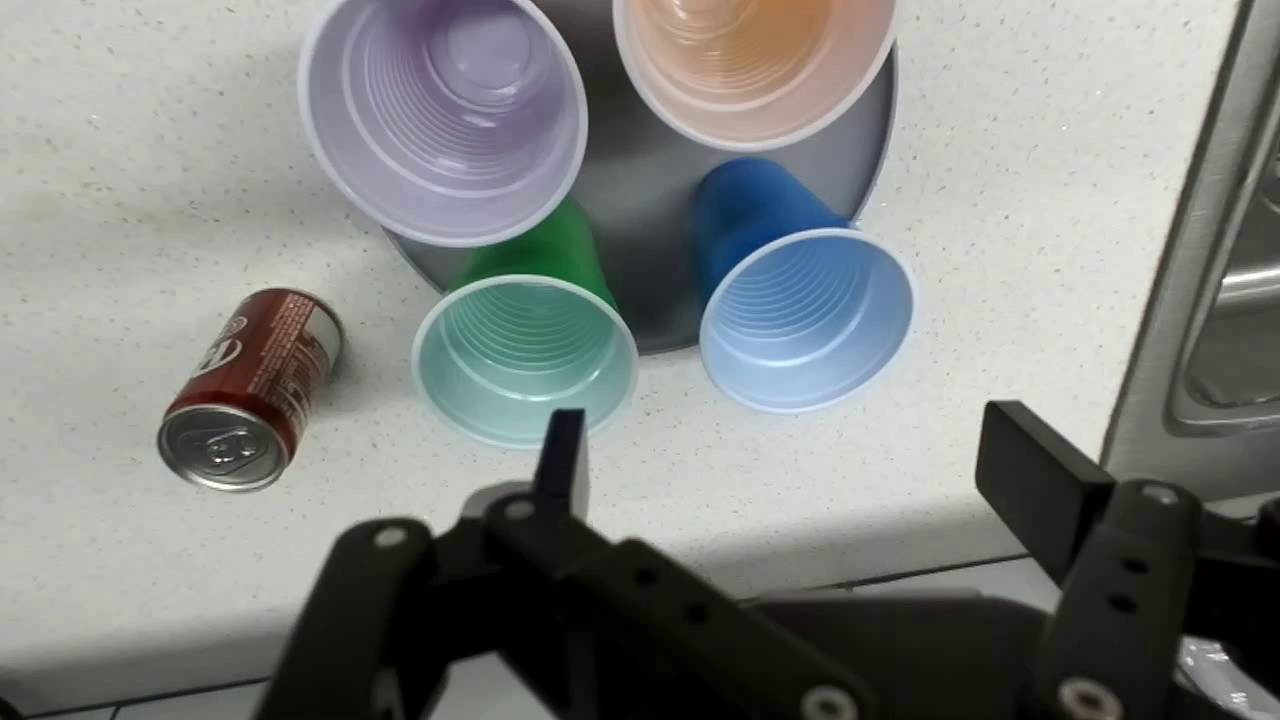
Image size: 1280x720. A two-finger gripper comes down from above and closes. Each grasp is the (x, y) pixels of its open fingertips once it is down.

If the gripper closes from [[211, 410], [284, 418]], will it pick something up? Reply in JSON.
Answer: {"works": false, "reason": "too_narrow"}

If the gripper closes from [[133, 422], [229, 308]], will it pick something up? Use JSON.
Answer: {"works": false, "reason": "slips"}

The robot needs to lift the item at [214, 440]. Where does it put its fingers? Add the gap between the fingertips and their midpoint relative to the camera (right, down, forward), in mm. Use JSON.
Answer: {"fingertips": [[163, 372], [325, 438]], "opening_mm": 77, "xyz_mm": [-195, 27, 356]}

